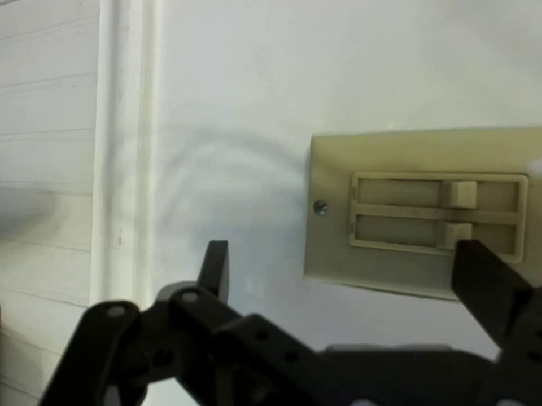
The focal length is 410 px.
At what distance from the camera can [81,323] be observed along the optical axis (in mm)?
102

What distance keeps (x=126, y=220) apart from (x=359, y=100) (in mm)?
180

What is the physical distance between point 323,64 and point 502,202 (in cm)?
12.7

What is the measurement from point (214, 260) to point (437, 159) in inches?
3.96

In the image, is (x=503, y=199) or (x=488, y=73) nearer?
(x=503, y=199)

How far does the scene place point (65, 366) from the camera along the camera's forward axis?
8.7cm

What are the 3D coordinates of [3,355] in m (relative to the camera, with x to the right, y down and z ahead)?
(-0.244, 0.139, 0.372)

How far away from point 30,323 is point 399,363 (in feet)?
1.175

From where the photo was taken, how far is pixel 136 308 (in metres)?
0.110

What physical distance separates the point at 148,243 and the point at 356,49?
189mm

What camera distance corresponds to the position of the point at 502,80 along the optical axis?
0.197m

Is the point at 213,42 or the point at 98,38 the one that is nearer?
the point at 213,42

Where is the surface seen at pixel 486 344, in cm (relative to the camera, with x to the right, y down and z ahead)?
(10.4, 6.9, 20.2)

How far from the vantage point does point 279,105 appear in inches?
9.92

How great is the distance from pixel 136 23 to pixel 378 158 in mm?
210

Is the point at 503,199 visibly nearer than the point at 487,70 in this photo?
Yes

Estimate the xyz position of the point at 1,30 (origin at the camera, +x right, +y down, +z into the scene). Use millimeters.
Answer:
(-242, -155, 369)

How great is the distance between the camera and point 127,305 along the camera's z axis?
0.110 meters

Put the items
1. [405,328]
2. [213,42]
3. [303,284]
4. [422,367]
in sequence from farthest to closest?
[213,42] > [303,284] > [405,328] > [422,367]

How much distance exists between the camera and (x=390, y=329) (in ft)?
0.727

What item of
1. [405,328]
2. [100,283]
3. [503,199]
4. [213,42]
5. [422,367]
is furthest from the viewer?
[100,283]

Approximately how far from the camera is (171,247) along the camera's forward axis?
11.40 inches

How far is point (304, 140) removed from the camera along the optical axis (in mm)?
245
